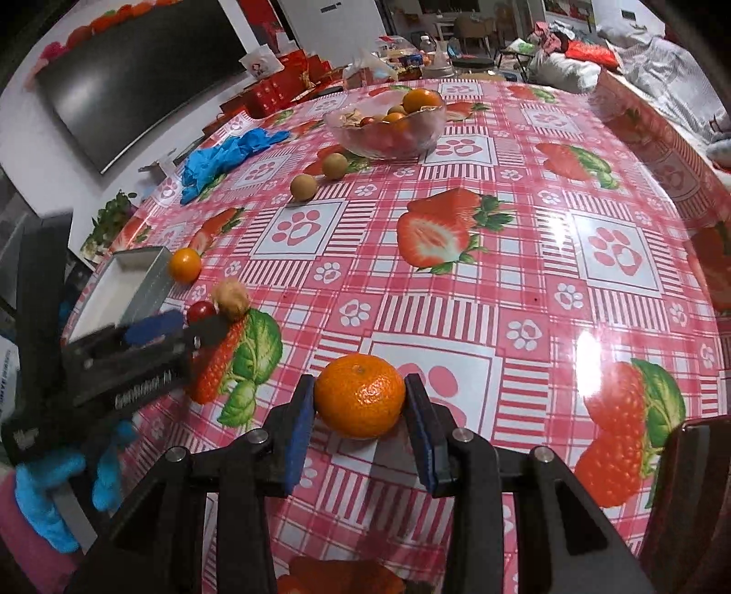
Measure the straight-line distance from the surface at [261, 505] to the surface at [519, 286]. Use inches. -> 6.2
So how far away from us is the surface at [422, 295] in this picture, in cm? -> 15.7
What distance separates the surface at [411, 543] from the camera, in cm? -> 9.1
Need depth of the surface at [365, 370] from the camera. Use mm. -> 107
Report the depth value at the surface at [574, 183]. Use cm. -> 16.9
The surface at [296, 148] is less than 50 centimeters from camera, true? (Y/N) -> Y
